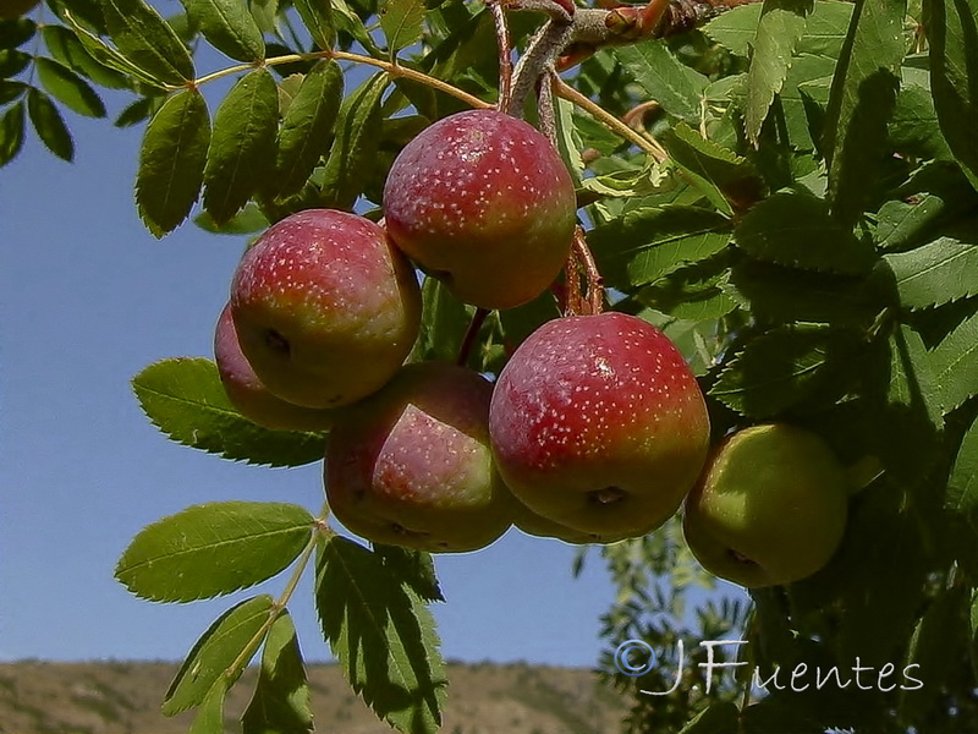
For the thin stem near (357, 60) and the cluster of fruit near (538, 414), which is farther from the camera? Answer: the thin stem
whats closer to the camera the spot at pixel (822, 496) or the green leaflet near (213, 551) Answer: the spot at pixel (822, 496)
Let me know the depth of the ripe red fruit near (599, 426). Report lengths in cm. A rough figure will do. Answer: 20cm
I need the actual distance from the cluster of fruit near (538, 414) to the thin stem near (357, 60), not the on-screen one. Report lengths in cm. A rough figure will do. Answer: 7cm
Tell me the distance from the viewpoint to the spot at pixel (131, 54). Report lengths in cm. A rough figure will do. Answer: 24cm
Please tell me the depth of the spot at pixel (543, 240) as seen from the camera. Report lengths in cm. A rough figure will do. Answer: 21cm
